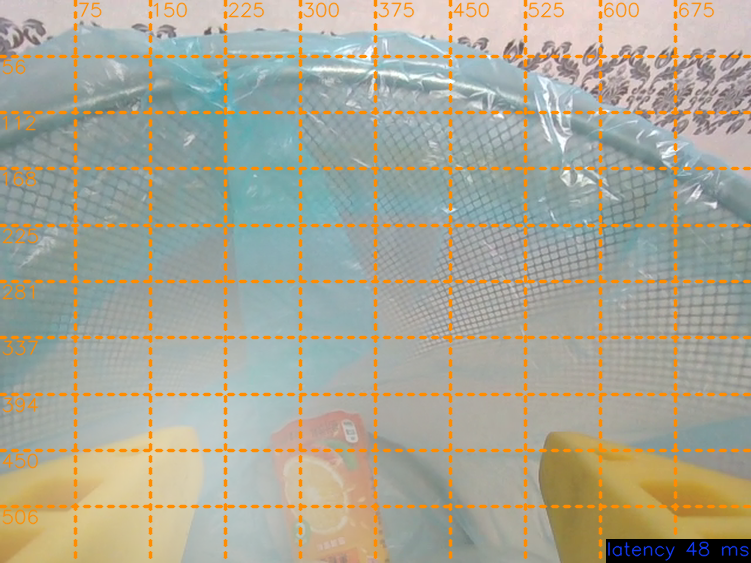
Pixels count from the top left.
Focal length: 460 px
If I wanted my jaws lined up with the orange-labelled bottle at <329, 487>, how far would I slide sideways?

2.6 centimetres to the left.

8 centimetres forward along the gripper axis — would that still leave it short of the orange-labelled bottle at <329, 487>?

Yep.

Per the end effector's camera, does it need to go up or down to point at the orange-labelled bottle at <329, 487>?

Down.

